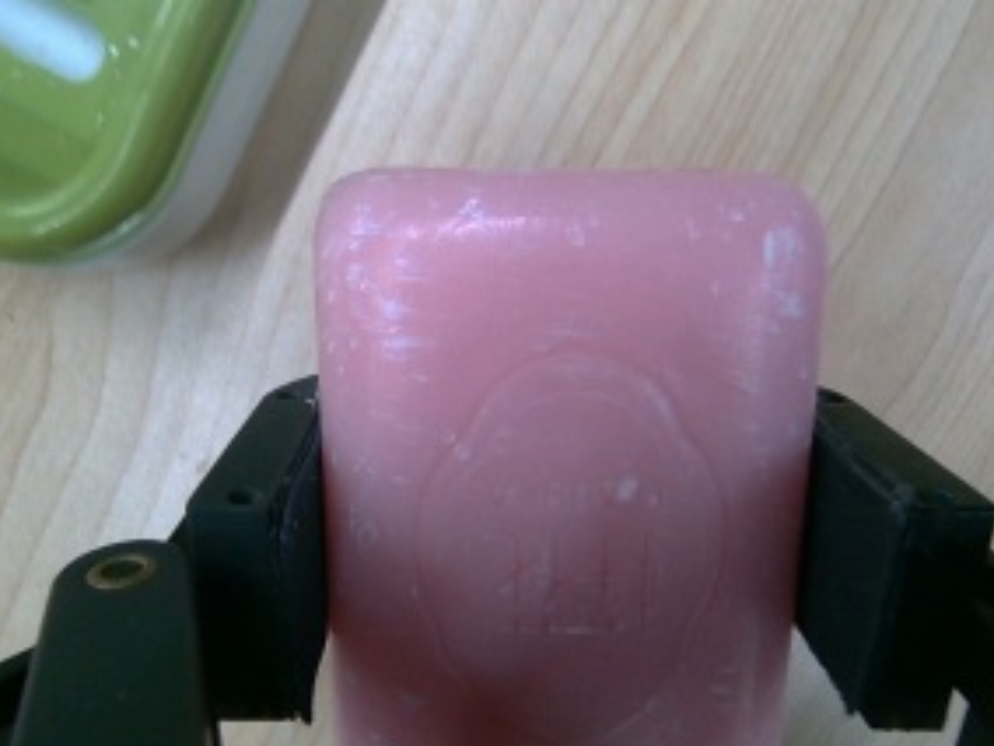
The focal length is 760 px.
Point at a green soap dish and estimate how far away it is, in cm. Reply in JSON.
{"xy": [43, 120], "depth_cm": 11.8}
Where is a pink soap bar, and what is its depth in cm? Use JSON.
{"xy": [568, 313], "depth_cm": 6.5}
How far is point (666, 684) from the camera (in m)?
0.072
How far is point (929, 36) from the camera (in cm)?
12.4
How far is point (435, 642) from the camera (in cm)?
7.3
